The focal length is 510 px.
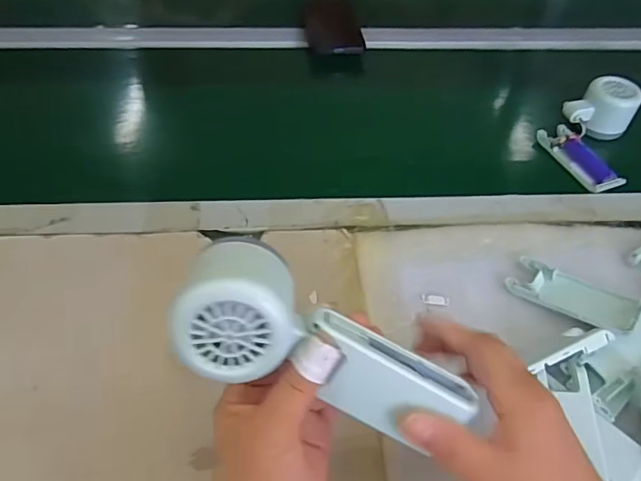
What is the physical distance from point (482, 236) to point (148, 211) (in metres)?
0.324

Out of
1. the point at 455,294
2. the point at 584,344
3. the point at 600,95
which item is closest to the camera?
the point at 584,344

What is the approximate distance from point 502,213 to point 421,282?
121 millimetres

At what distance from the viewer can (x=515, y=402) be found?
266 millimetres

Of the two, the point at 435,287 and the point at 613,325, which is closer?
the point at 613,325

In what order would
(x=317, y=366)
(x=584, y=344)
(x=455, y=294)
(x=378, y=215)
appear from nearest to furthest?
1. (x=317, y=366)
2. (x=584, y=344)
3. (x=455, y=294)
4. (x=378, y=215)

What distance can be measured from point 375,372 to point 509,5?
986 millimetres

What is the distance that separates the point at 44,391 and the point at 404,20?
36.09 inches

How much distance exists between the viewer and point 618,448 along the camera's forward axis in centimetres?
35.1

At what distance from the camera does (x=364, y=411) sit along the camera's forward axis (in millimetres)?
263

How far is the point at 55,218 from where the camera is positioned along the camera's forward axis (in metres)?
0.506

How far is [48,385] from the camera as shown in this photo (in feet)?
1.336

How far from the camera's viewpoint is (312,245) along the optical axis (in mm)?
488

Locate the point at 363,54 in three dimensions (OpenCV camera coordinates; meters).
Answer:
(0.062, -0.261, 0.716)

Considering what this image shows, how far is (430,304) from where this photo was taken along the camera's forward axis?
443mm

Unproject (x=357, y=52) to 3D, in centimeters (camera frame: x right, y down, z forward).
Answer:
(5.1, -25.4, 68.8)

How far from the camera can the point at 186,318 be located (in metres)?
0.233

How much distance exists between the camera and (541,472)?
25.4 cm

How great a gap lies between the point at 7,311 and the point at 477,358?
0.392 meters

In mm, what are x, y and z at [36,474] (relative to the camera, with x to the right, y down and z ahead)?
(-202, 167, 365)

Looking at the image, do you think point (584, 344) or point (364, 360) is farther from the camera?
point (584, 344)

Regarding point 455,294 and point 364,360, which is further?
point 455,294

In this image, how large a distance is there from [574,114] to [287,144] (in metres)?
0.348
